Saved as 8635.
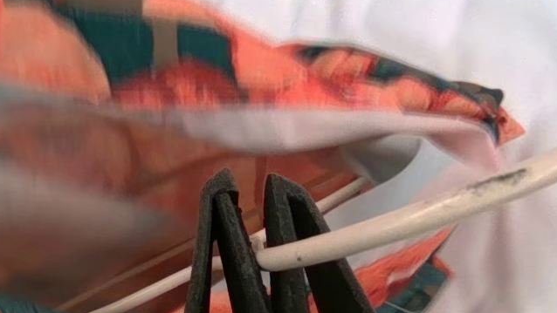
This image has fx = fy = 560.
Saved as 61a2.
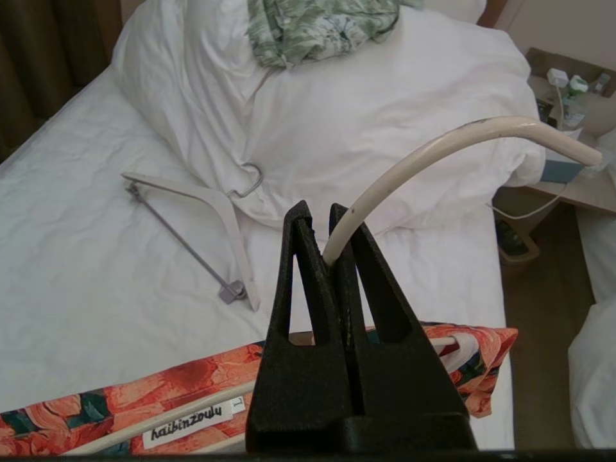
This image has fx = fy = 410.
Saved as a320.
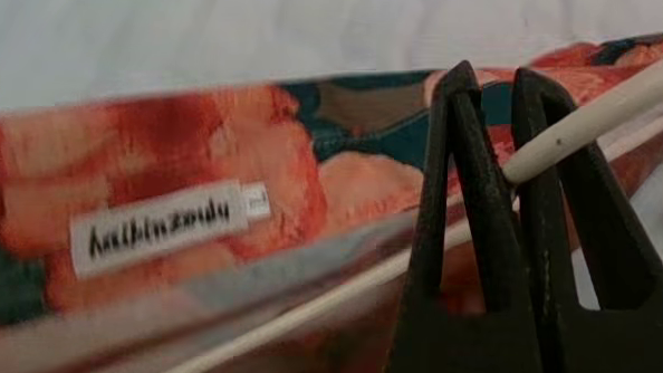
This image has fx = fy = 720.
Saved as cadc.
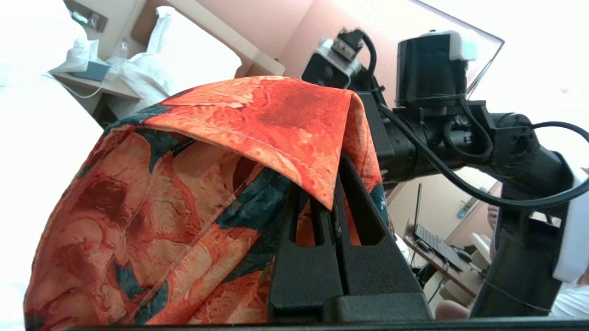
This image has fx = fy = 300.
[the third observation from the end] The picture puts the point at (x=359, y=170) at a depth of 856 millimetres.
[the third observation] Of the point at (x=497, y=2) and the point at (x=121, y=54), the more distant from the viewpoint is the point at (x=121, y=54).
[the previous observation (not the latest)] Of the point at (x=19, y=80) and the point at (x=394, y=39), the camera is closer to the point at (x=394, y=39).
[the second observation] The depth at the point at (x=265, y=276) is 867 millimetres.
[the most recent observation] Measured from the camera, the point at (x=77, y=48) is 1016 millimetres away.
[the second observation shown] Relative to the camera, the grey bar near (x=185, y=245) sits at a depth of 877 millimetres.
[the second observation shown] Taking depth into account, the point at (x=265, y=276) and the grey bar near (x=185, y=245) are 185 millimetres apart.
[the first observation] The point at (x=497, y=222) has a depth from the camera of 349 millimetres.
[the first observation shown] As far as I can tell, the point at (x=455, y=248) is 351 millimetres from the camera.
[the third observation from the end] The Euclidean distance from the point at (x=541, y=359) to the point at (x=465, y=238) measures 760 millimetres.
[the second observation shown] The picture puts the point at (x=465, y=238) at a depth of 1043 millimetres.
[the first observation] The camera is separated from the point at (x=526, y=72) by 381 millimetres.
